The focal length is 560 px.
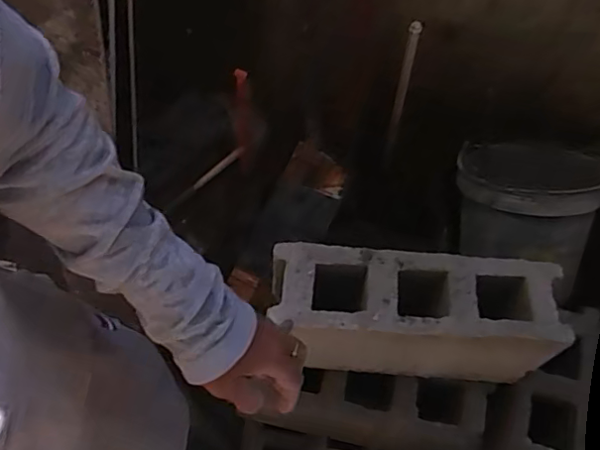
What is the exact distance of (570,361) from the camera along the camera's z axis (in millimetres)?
922

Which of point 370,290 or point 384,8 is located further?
point 384,8

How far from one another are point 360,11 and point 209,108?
50.4 cm

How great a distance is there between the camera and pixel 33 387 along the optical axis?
0.423 metres

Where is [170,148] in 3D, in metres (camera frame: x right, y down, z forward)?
(-0.370, -0.219, 1.598)

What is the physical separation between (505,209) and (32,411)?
1.004 meters

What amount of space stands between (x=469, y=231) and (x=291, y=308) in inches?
27.16

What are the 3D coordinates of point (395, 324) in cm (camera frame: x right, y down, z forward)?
(12.3, 12.9, 72.4)

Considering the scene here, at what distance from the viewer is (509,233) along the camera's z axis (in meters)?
1.220

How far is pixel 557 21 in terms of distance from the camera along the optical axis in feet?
4.080

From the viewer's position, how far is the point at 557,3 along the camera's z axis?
3.942 ft

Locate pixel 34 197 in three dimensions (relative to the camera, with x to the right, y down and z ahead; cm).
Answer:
(-17.1, -1.8, 36.1)

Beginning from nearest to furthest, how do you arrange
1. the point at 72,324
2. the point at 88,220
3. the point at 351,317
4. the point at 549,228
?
the point at 88,220
the point at 72,324
the point at 351,317
the point at 549,228

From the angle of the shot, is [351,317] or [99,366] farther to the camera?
[351,317]

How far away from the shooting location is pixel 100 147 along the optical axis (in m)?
0.381

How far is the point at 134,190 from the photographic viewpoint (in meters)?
0.406

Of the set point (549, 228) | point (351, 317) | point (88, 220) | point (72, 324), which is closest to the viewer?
point (88, 220)

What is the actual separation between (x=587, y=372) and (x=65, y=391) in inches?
31.09

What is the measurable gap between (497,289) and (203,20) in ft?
3.403

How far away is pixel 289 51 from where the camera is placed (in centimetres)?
143.8

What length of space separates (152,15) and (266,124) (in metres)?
0.407

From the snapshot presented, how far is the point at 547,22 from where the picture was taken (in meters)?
1.250

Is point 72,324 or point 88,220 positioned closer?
point 88,220
